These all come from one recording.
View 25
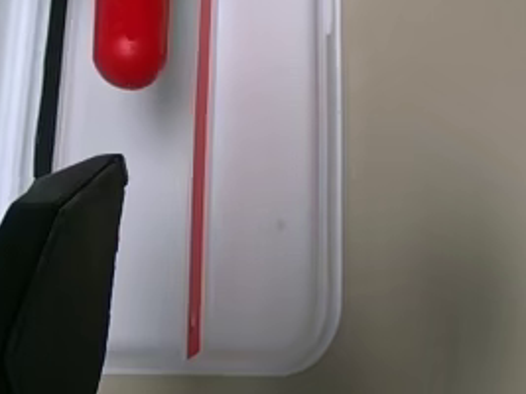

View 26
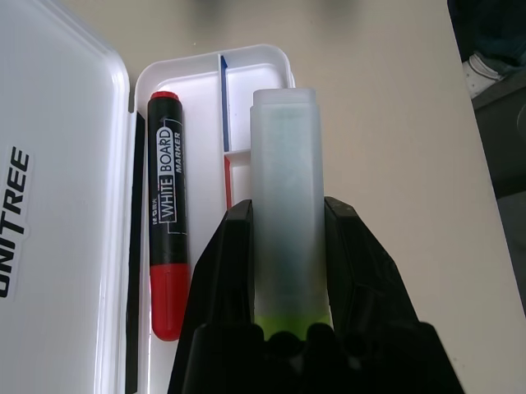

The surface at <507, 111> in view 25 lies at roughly 207 millimetres from the camera.
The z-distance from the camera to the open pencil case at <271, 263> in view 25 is 210 millimetres.
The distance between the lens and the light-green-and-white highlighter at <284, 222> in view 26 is 104 millimetres.
